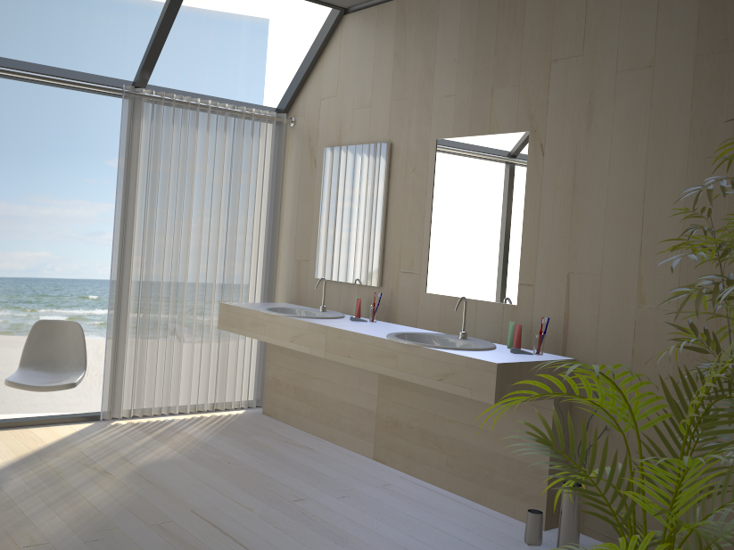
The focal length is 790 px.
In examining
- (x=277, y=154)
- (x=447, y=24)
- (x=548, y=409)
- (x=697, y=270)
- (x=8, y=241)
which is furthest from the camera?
(x=8, y=241)

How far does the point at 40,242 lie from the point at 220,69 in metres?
4.74

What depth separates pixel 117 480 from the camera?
3837mm

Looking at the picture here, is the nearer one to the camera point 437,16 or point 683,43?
point 683,43

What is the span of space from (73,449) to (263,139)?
2374 mm

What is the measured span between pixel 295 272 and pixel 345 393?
42.1 inches

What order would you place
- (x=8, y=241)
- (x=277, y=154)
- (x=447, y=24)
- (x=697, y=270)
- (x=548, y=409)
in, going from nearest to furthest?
1. (x=697, y=270)
2. (x=548, y=409)
3. (x=447, y=24)
4. (x=277, y=154)
5. (x=8, y=241)

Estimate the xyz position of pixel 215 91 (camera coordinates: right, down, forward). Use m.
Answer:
(-2.96, -3.59, 15.19)

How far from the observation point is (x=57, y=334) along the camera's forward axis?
4447 mm

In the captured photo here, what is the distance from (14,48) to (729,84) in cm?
1345

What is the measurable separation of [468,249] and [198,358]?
2.06 meters

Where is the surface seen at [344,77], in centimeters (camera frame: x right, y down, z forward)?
(-15, -128, 510)

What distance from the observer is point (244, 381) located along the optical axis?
18.0 feet

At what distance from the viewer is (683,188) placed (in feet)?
10.8

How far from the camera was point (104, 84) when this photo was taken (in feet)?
15.7

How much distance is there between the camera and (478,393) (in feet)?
11.2

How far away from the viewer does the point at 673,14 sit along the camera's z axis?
132 inches

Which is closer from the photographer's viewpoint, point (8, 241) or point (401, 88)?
point (401, 88)

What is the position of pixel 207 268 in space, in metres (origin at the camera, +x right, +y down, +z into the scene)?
(-1.07, -0.04, 5.27)

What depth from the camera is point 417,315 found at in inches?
177

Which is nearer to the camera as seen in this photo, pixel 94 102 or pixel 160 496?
pixel 160 496

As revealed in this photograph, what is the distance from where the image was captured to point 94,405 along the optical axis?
14.7 metres

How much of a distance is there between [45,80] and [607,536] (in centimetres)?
379
